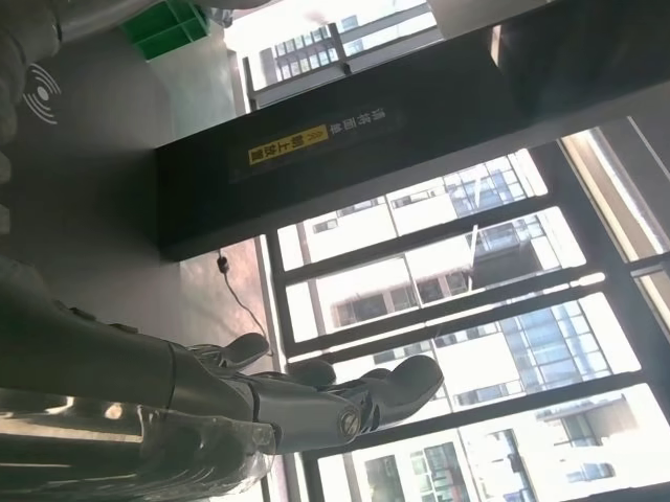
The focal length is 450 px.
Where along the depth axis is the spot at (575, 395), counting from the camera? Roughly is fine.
Depth: 99 in.

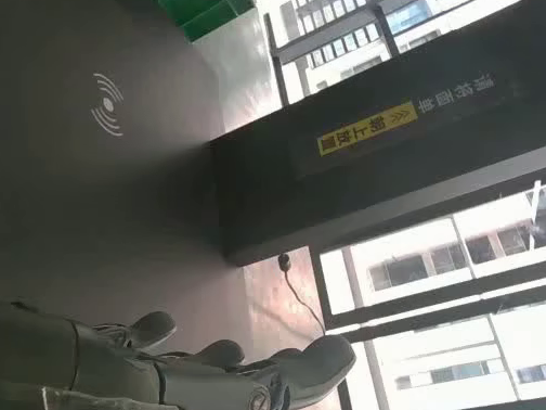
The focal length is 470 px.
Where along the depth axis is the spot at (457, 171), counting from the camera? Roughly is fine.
Depth: 15 in.

